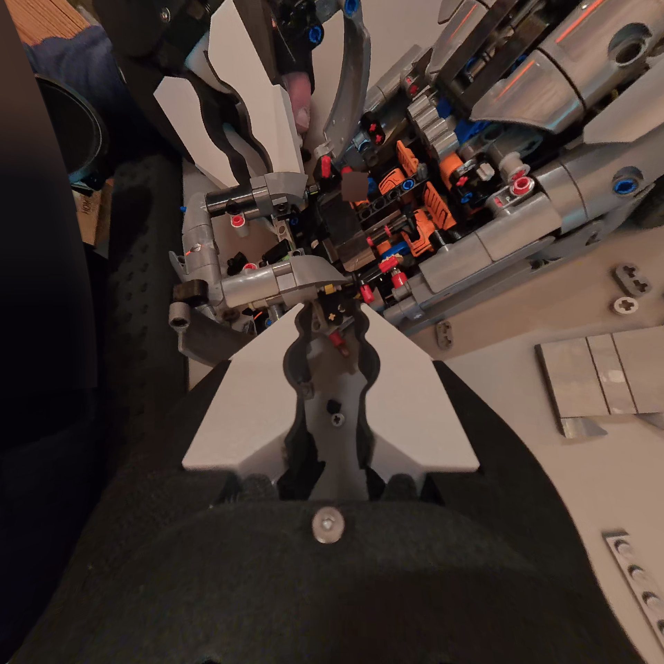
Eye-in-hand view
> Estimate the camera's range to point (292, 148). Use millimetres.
158
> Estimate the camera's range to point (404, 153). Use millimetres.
135
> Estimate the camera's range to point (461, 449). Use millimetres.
66
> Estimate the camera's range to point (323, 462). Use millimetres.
169
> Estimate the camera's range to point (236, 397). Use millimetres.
79
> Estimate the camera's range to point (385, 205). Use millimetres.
139
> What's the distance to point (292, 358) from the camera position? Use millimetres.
98
